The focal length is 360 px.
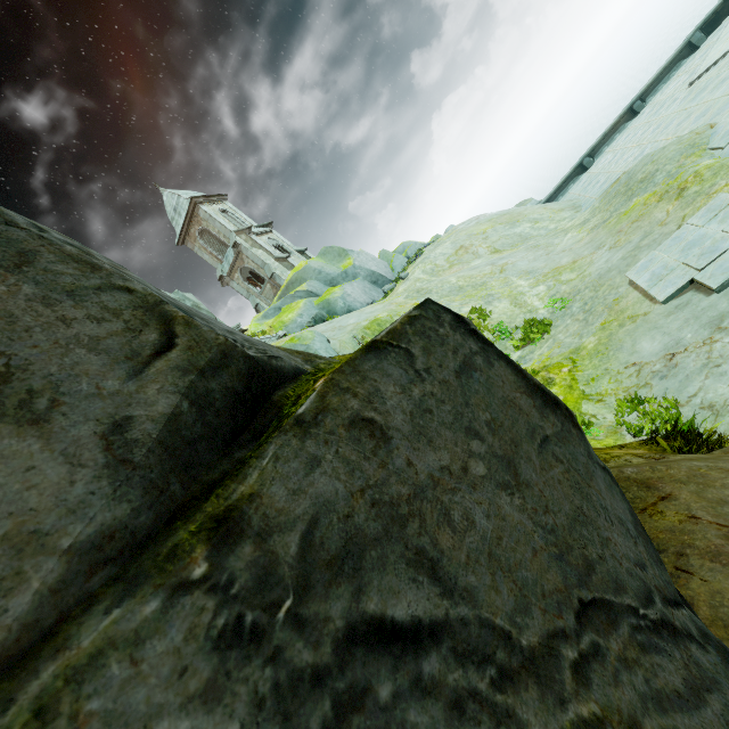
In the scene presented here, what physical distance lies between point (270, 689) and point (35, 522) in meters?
0.53

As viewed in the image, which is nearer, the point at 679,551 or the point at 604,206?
the point at 679,551

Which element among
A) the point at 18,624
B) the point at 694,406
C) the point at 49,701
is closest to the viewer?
the point at 49,701

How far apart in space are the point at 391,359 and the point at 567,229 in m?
19.6

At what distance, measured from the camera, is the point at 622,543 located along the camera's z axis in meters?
1.46

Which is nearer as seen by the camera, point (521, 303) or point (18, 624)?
point (18, 624)

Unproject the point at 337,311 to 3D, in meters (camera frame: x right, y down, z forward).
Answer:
(-1.90, -3.77, 25.94)

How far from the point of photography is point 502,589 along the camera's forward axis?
105 cm

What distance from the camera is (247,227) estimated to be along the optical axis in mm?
36406

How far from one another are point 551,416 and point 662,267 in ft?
30.0

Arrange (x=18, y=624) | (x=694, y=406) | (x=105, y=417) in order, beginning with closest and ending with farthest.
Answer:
(x=18, y=624) → (x=105, y=417) → (x=694, y=406)

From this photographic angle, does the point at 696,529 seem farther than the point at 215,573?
Yes

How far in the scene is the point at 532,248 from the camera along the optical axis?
1684 centimetres

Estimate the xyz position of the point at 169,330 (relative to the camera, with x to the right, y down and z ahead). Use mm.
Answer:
(-581, -100, 1084)

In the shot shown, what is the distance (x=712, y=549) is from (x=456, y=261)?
21343 mm

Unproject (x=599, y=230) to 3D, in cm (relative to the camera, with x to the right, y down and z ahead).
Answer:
(883, -503, 1369)

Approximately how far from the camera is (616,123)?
23.6m

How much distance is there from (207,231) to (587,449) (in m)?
42.8

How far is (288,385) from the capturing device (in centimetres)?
142

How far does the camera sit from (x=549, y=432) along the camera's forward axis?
5.41ft

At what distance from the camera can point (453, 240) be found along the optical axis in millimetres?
24062

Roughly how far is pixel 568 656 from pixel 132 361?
1456 mm

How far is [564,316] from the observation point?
11.2 m
